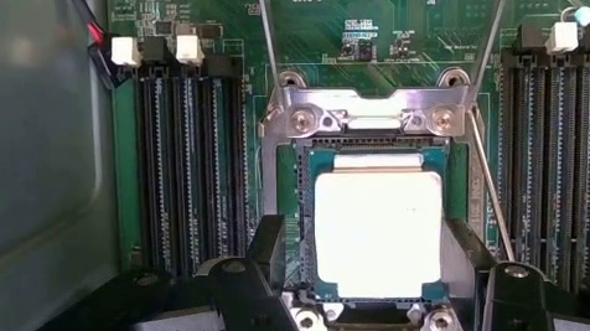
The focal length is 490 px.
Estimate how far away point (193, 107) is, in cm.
16.7
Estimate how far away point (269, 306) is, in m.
0.08
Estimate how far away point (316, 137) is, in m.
0.16
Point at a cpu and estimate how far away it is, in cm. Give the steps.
Pixel: (377, 232)
Opposite edges: (378, 154), (378, 298)
Span in pixels = 298 − 154 = 144 px
Real span ≈ 4.9 cm
Distance from the camera = focal length × real span ÷ span in pixels = 490 × 4.9 ÷ 144 = 16.7 cm
